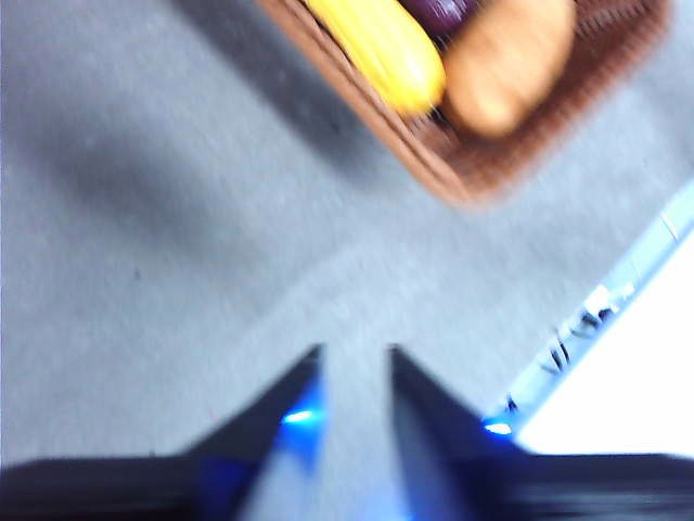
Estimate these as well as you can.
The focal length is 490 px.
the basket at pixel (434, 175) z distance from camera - 0.313 meters.
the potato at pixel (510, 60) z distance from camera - 0.332 meters.
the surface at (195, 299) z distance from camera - 0.353 meters.
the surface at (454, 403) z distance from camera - 0.095 meters.
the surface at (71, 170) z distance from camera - 0.355 meters.
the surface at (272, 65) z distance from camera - 0.413 meters.
